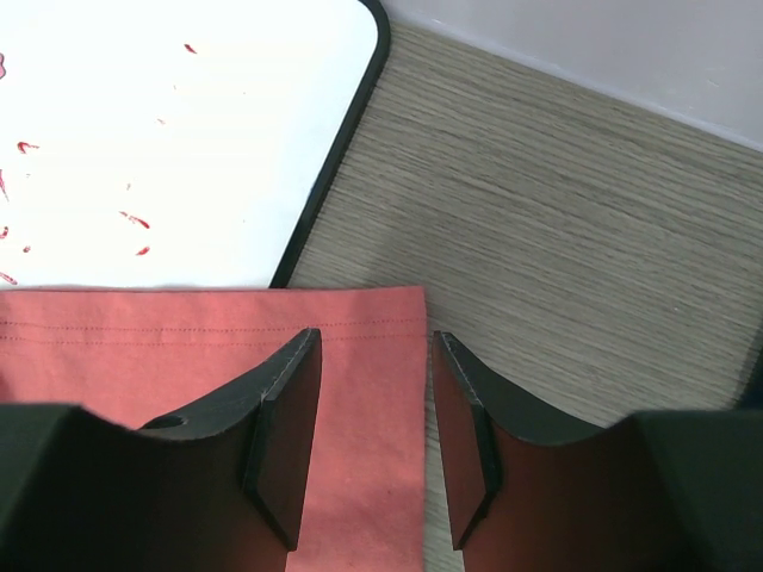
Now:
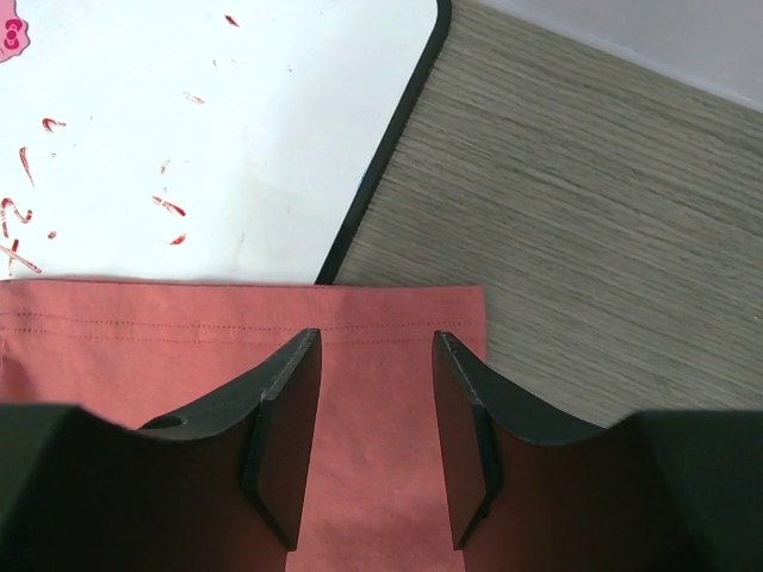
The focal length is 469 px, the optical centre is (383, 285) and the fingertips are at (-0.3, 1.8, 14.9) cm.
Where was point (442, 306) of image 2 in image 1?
[387, 305]
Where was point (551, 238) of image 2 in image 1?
[487, 240]
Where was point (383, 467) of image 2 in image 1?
[334, 457]
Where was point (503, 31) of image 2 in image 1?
[439, 51]
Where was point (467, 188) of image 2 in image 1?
[408, 196]
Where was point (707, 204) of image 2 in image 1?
[629, 205]
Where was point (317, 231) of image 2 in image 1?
[270, 239]
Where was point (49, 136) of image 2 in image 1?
[23, 158]
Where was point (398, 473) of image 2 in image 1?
[349, 462]
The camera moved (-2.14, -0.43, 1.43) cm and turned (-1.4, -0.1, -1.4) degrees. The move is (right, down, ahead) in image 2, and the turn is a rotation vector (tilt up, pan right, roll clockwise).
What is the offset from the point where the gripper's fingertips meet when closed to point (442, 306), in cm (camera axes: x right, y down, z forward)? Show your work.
Match in image 1: (387, 305)
Lens distortion: small
Corrected for the turn = (387, 305) rotated by (1.4, 0.1, 1.4) degrees = (387, 294)
Disparity in x = 387 - 442 = -55 px
Pixels from centre = 387 - 383 = 4 px
Depth = (focal length · move right - pixels from centre · move ahead) / disparity = (469 · (-2.14) - 4 · 1.43) / (-55) = (-1003.66 - 5.72) / (-55) = -1009.38 / (-55) = 18.4 cm
Right of the camera = (x - centre x) · depth / focal length = (442 - 383) · 18.4 / 469 = 2.3 cm
Down from the camera = (y - centre y) · depth / focal length = (306 - 285) · 18.4 / 469 = 0.8 cm
Offset = (right, down, depth) - fingertips = (2.3, 0.8, 18.4) - (-0.3, 1.8, 14.9) = (2.6, -1.0, 3.5) cm
Between the fingers? no
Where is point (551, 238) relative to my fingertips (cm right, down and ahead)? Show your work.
Match in image 1: (487, 240)
Lens distortion: small
Corrected for the turn = (487, 240) rotated by (1.4, 0.1, 1.4) degrees = (489, 231)
Disparity in x = 489 - 551 = -62 px
Pixels from centre = 489 - 383 = 106 px
Depth = (focal length · move right - pixels from centre · move ahead) / disparity = (469 · (-2.14) - 106 · 1.43) / (-62) = (-1003.66 - 151.58) / (-62) = -1155.24 / (-62) = 18.6 cm
Right of the camera = (x - centre x) · depth / focal length = (551 - 383) · 18.6 / 469 = 6.7 cm
Down from the camera = (y - centre y) · depth / focal length = (238 - 285) · 18.6 / 469 = -1.9 cm
Offset = (right, down, depth) - fingertips = (6.7, -1.9, 18.6) - (-0.3, 1.8, 14.9) = (7.0, -3.7, 3.7) cm
Between the fingers? no
